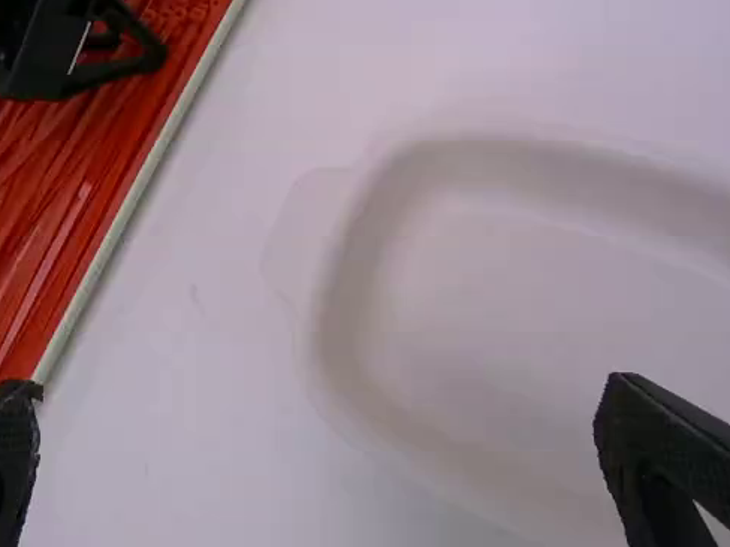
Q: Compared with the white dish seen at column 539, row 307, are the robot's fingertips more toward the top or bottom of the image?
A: bottom
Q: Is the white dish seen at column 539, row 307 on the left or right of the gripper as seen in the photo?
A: right
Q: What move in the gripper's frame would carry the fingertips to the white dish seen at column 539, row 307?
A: 9.4 centimetres right; 8.0 centimetres down; 13.5 centimetres forward
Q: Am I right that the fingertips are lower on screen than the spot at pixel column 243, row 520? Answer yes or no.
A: no
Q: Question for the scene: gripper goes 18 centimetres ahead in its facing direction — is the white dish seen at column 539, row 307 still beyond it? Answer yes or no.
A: no
